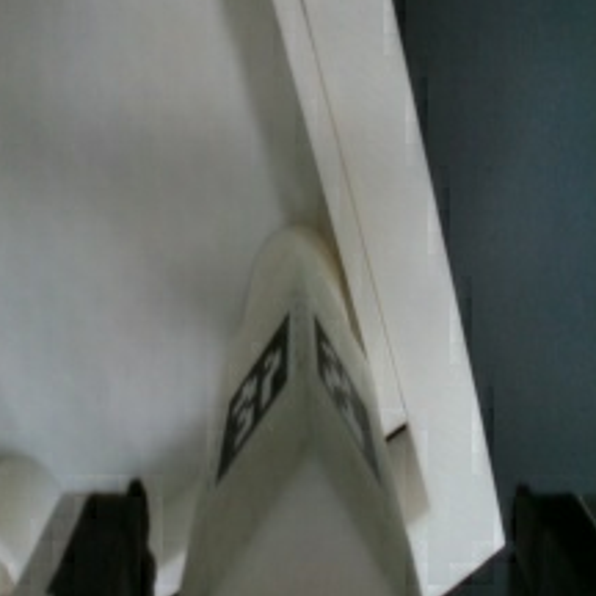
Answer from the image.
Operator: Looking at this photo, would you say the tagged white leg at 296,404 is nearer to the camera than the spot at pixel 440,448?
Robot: yes
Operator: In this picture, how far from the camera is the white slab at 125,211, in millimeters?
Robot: 148 millimeters
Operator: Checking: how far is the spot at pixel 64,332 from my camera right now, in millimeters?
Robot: 155 millimeters
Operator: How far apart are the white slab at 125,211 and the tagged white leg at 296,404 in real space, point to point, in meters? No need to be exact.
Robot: 0.10 meters
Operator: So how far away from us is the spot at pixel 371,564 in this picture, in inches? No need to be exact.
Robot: 3 inches
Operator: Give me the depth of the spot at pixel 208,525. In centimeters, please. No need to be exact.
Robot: 8 centimeters
